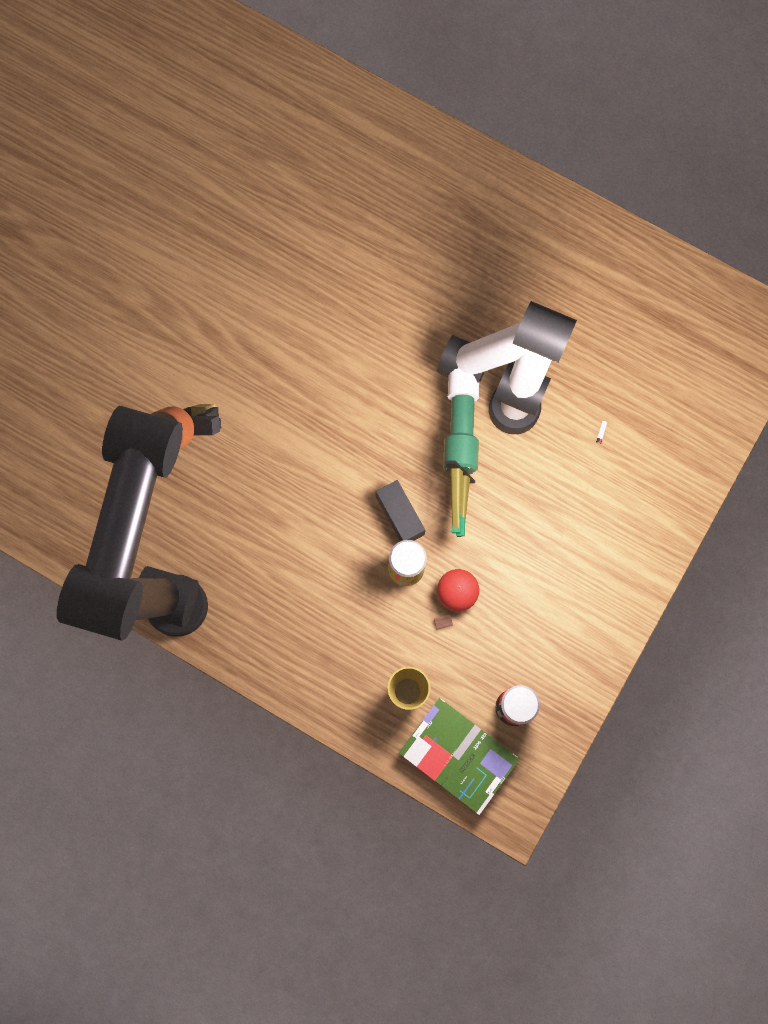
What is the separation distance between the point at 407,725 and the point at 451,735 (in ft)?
0.284

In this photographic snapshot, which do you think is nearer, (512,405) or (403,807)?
(512,405)

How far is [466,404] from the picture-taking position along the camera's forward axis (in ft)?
7.372

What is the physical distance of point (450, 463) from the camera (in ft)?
7.143

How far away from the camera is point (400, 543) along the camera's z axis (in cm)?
217.6

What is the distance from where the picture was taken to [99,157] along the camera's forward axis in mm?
2452

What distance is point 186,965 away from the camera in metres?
2.797

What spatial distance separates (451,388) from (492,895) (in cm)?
124.5

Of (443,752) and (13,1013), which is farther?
(13,1013)

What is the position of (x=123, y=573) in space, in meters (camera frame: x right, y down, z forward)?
(-0.360, 0.085, 1.716)

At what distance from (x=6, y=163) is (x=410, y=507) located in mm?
1061

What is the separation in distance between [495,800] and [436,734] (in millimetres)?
160

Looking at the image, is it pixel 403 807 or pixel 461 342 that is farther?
pixel 403 807

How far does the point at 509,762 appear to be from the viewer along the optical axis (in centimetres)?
218.8

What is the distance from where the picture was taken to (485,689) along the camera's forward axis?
88.48 inches

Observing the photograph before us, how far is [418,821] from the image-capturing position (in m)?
2.862

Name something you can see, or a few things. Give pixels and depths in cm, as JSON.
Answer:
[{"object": "cup", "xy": [409, 688], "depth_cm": 224.3}]

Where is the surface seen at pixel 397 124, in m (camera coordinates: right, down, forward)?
(0.027, -0.771, 2.468)
